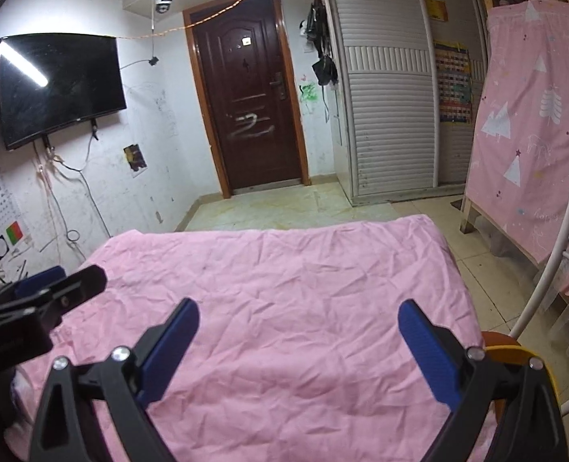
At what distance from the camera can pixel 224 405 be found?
0.454 feet

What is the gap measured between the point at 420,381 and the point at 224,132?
2.460 meters

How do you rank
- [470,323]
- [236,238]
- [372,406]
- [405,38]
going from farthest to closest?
[405,38] → [236,238] → [470,323] → [372,406]

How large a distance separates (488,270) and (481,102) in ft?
3.219

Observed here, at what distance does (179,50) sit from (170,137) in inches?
34.68

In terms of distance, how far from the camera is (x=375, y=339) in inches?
6.72

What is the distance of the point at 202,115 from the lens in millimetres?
2086

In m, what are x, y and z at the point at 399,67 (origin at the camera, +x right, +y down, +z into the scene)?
(0.787, -1.159, 1.335)

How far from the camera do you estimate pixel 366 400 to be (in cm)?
12.7

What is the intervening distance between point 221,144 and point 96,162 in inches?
54.14

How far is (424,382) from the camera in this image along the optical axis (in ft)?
0.405

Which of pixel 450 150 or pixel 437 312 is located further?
pixel 450 150

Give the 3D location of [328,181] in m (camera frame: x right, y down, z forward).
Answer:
(0.431, -0.492, 2.434)

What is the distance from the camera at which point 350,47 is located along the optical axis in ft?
4.247

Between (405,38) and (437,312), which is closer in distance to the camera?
(437,312)

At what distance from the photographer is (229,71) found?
193.6cm

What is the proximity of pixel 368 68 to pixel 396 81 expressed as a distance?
220 mm

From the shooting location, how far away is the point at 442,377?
60 millimetres

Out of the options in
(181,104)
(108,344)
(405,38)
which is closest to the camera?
(108,344)

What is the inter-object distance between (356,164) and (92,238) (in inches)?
69.97

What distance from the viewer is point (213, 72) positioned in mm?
1926

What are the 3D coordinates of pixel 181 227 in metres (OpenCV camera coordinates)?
(-0.911, -0.029, 2.066)

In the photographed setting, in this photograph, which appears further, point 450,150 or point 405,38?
point 450,150
